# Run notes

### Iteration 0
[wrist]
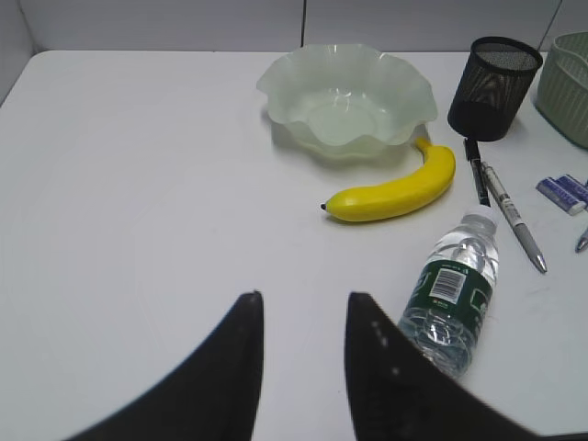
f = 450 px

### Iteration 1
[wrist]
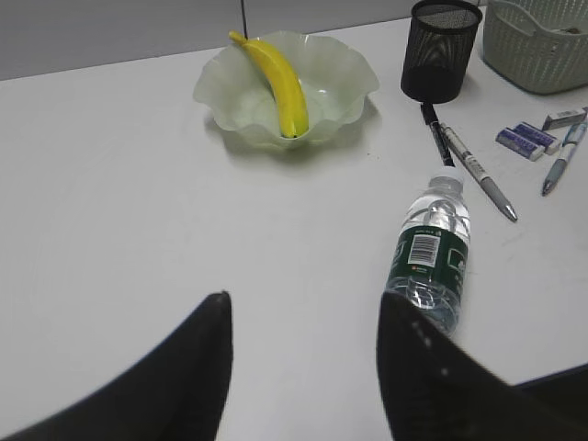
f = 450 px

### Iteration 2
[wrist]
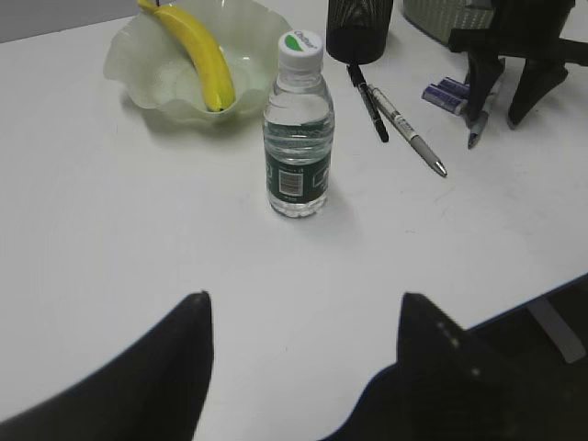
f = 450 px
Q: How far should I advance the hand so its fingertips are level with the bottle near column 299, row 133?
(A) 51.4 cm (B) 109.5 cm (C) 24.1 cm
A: C
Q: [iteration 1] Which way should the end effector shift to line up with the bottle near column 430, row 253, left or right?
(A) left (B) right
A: B
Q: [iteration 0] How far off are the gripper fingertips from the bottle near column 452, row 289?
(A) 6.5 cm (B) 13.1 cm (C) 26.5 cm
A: C
